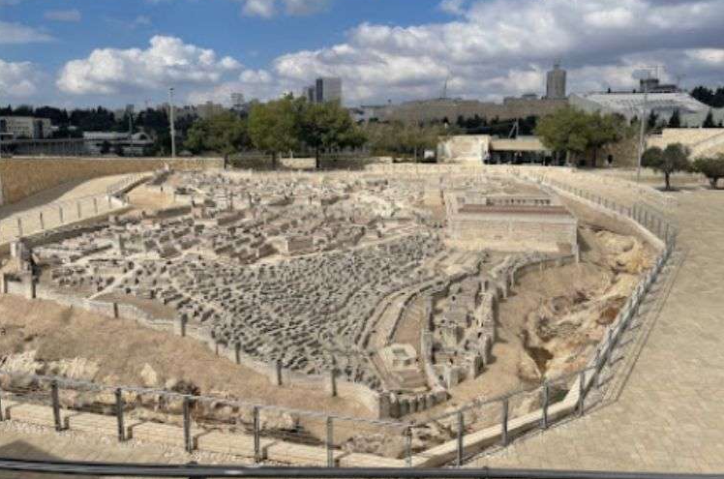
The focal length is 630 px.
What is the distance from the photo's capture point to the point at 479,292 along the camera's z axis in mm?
20027

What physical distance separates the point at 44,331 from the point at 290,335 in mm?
7512

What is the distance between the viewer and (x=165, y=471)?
10.3 feet

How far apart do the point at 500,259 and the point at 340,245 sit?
786cm

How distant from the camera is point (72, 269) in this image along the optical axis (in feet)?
75.9

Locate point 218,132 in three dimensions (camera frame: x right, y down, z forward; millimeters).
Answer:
(-13357, -9989, 58501)

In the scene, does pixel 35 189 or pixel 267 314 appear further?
pixel 35 189

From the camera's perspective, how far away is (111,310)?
734 inches

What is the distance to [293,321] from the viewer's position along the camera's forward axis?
17.8 m

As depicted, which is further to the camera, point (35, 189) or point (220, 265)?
point (35, 189)

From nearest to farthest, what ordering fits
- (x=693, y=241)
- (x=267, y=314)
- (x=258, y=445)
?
1. (x=258, y=445)
2. (x=267, y=314)
3. (x=693, y=241)

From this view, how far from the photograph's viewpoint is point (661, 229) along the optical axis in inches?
985

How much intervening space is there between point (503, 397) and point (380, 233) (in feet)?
78.1

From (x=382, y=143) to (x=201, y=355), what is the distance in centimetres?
5620

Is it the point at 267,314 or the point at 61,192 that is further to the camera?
the point at 61,192

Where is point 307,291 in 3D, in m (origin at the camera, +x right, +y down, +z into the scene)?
(-1.80, 1.72, 20.67)

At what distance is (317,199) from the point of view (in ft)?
131

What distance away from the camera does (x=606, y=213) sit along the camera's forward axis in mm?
32218

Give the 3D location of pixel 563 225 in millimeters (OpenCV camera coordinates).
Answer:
(8302, -558, 25697)

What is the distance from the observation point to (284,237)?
1110 inches

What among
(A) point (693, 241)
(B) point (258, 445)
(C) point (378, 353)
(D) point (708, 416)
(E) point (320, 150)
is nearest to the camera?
(B) point (258, 445)

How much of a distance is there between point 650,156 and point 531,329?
30716mm

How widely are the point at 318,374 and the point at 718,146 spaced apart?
156ft
